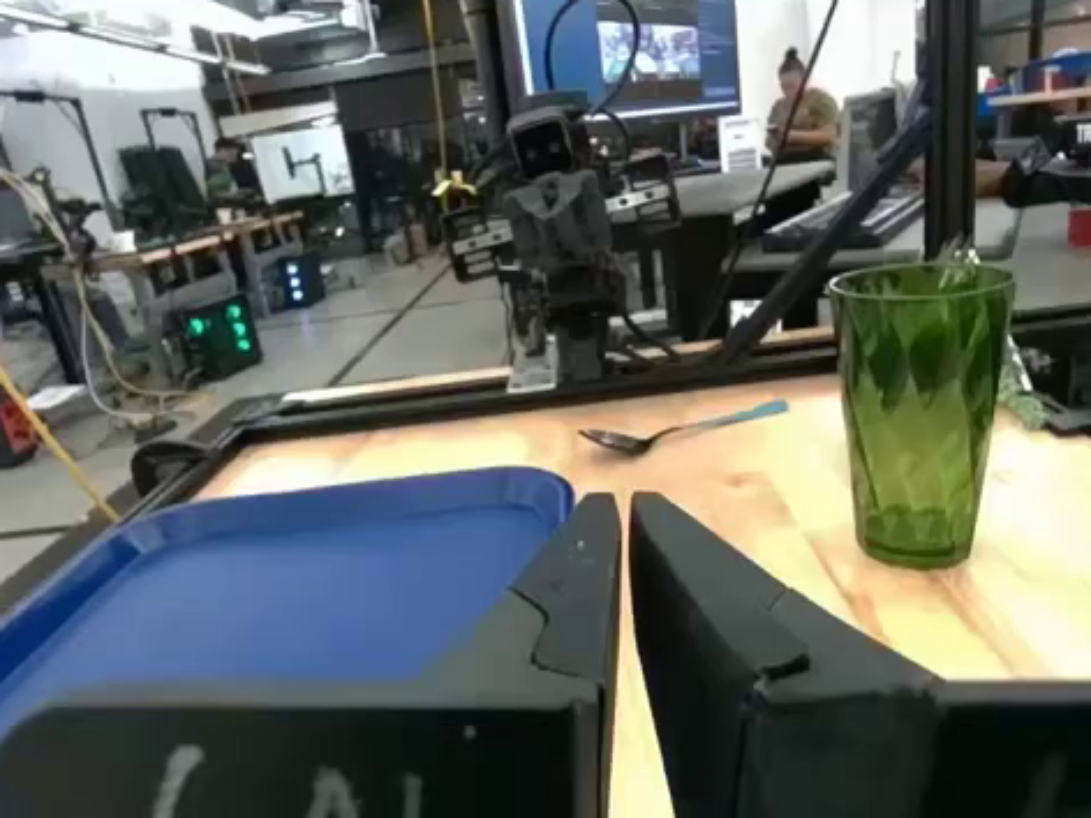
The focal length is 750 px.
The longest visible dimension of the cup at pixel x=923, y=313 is 168 mm.
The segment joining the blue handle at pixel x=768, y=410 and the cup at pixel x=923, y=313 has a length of 333 mm.
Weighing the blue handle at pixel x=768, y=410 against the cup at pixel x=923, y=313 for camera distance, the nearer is the cup.
